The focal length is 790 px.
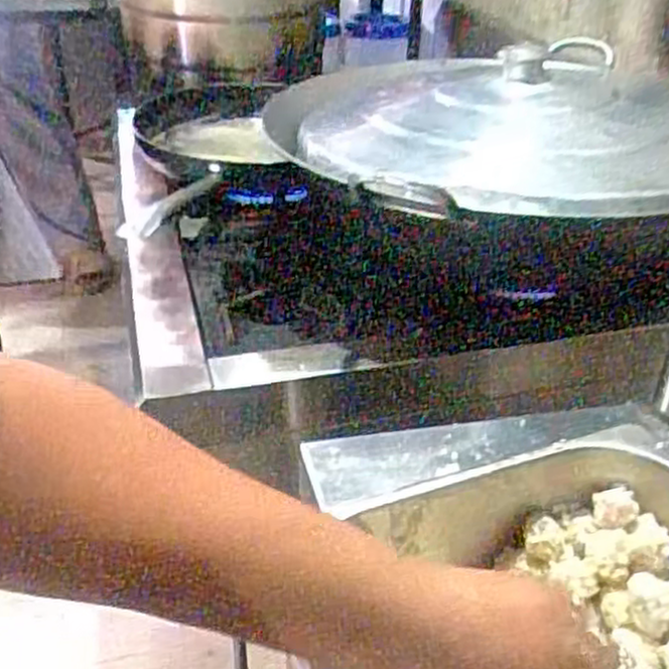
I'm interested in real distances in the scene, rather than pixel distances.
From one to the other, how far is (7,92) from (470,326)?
1690 millimetres

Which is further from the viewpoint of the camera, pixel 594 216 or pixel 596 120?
pixel 596 120

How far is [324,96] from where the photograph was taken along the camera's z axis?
100.7 centimetres

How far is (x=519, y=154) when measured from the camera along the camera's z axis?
75.9 cm

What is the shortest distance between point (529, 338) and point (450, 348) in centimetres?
8.1

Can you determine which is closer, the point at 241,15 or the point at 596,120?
the point at 596,120

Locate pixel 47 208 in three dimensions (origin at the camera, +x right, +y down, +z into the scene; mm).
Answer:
(-862, -380, 2422)

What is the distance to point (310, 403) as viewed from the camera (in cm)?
77.1

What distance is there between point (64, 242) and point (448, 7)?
139.2 cm

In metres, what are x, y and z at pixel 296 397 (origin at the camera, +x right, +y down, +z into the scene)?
(-0.036, 0.060, 0.761)

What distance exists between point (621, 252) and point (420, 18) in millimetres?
1246

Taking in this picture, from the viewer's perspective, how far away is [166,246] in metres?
0.950

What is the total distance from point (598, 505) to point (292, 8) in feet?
3.478

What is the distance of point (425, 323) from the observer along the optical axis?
75.4cm

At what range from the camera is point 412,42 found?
1.860 metres

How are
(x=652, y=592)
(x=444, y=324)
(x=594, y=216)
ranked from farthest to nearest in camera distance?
(x=444, y=324), (x=594, y=216), (x=652, y=592)

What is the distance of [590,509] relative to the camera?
0.485 m

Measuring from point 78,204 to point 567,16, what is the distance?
1.592 metres

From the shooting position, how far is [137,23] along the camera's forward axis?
1334 millimetres

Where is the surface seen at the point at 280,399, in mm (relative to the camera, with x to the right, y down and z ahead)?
(-51, 62, 758)

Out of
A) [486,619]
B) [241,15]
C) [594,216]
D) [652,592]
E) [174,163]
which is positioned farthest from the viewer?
[241,15]

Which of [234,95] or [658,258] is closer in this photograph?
[658,258]

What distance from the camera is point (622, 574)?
0.447 metres
